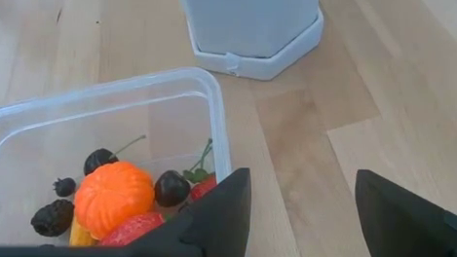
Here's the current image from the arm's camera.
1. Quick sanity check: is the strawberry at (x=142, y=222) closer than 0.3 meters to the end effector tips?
Yep
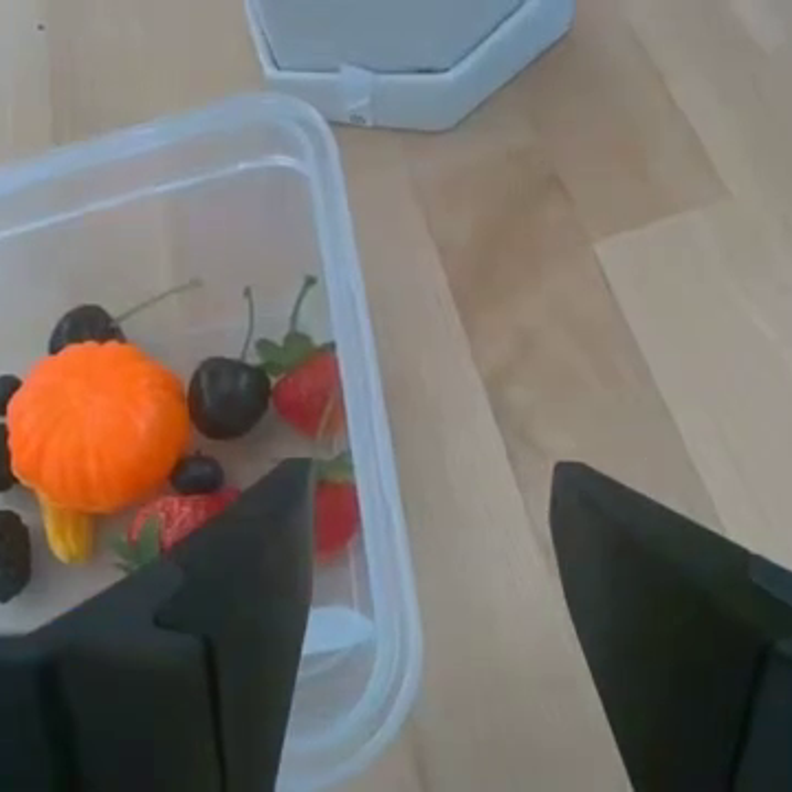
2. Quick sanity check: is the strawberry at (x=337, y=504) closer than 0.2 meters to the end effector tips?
Yep
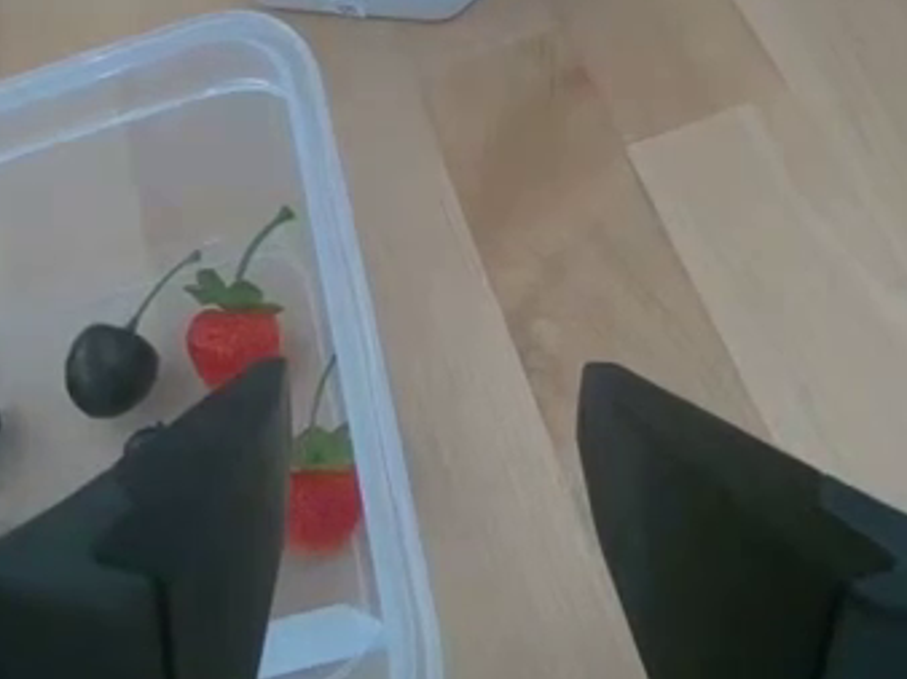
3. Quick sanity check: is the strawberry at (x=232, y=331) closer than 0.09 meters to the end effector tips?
Nope
